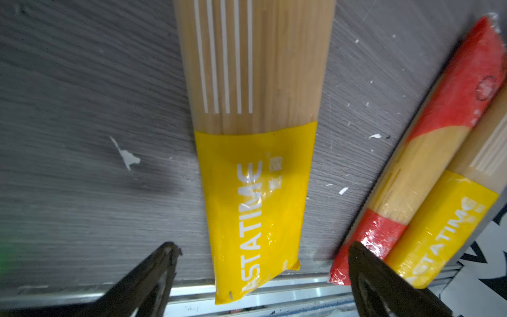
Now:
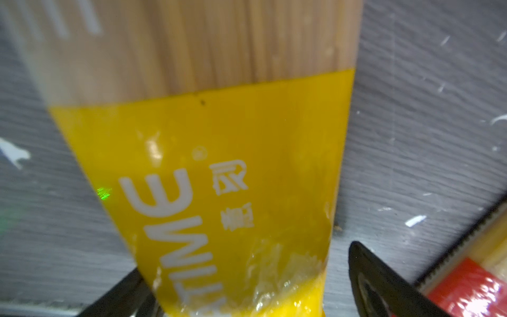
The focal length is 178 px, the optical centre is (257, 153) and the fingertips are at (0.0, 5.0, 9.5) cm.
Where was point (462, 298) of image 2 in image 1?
[366, 231]
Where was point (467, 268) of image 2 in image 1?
[367, 213]
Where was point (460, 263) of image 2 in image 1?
[365, 212]
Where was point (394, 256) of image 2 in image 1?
[335, 214]
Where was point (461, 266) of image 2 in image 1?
[365, 213]
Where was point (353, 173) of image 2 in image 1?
[315, 165]
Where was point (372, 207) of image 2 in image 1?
[323, 184]
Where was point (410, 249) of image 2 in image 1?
[342, 209]
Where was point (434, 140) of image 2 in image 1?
[348, 147]
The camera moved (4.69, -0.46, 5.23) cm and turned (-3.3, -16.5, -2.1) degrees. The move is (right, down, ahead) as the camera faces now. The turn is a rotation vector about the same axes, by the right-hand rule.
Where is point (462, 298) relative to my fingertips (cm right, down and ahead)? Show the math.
Same point in image 1: (366, 231)
Lens distortion: small
With the camera's turn undone = (366, 231) rotated by (3.3, 16.5, 2.1) degrees = (446, 244)
Parallax in y = 244 − 298 = -54 px
Pixels from centre = 244 − 153 = 91 px
Depth = (focal length × move down − pixels from centre × move ahead) / parallax = (178 × (-0.46) − 91 × 5.23) / (-54) = (-81.88 − 475.93) / (-54) = -557.81 / (-54) = 10.3 cm
Right of the camera ≈ 11.9 cm
Down from the camera ≈ 7.9 cm
Offset = (right, down, depth) − fingertips = (11.9, 7.9, 10.3) − (0.0, 5.0, 9.5) = (11.9, 2.9, 0.8) cm
Between the fingers? no
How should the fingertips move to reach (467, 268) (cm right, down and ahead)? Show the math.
Same point in image 1: (367, 213)
Lens distortion: small
With the camera's turn undone = (367, 213) rotated by (3.3, 16.5, 2.1) degrees = (449, 222)
Parallax in y = 222 − 268 = -46 px
Pixels from centre = 222 − 153 = 69 px
Depth = (focal length × move down − pixels from centre × move ahead) / parallax = (178 × (-0.46) − 69 × 5.23) / (-46) = (-81.88 − 360.87) / (-46) = -442.75 / (-46) = 9.6 cm
Right of the camera ≈ 11.4 cm
Down from the camera ≈ 5.9 cm
Offset = (right, down, depth) − fingertips = (11.4, 5.9, 9.6) − (0.0, 5.0, 9.5) = (11.4, 0.9, 0.1) cm
Between the fingers? no
